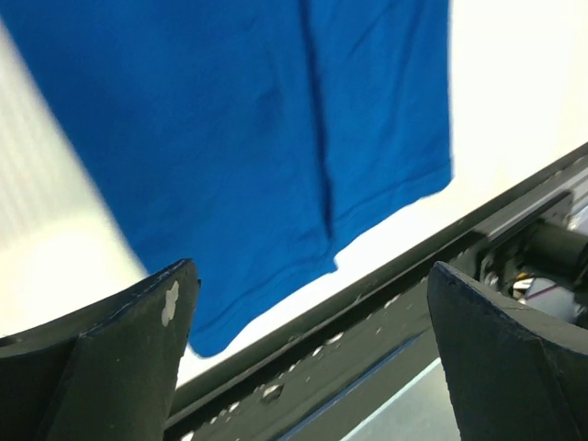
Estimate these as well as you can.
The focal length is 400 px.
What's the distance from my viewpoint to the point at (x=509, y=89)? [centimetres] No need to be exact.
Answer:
I'd say 34 centimetres.
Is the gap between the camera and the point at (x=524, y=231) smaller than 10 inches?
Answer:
no
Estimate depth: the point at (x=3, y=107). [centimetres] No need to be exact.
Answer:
15 centimetres from the camera.
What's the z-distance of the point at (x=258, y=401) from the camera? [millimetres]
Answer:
284 millimetres or so.
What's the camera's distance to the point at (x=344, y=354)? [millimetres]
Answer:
326 millimetres or so.
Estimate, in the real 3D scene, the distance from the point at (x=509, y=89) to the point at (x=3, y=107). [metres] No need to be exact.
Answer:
Straight line: 0.36 metres.
